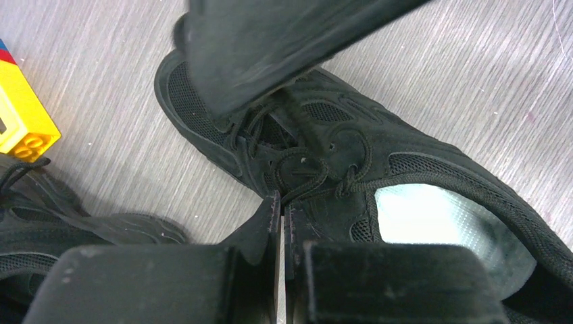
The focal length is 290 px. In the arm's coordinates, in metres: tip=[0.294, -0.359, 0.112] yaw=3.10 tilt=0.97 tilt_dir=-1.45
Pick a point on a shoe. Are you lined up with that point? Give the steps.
Shoe: at (344, 189)
Going straight down, the gripper lands at: (307, 193)
Error right in the picture ~ 0.033 m
Error up in the picture ~ 0.004 m
Picture right, in the arm's axes = (cos(yaw), sin(yaw)) = (cos(3.10), sin(3.10)) = (-0.999, 0.042)
Picture up, in the arm's axes = (-sin(yaw), cos(yaw)) = (-0.042, -0.999)
Move = error right * picture right + error up * picture up = 0.033 * (-0.999, 0.042) + 0.004 * (-0.042, -0.999) = (-0.033, -0.003) m
New position = tip + move = (0.294, -0.359) + (-0.033, -0.003) = (0.261, -0.362) m
Length of the move = sqrt((-0.033)**2 + (-0.003)**2) = 0.033 m
Lined up (within 0.02 m)? 0.033 >= 0.02, so no
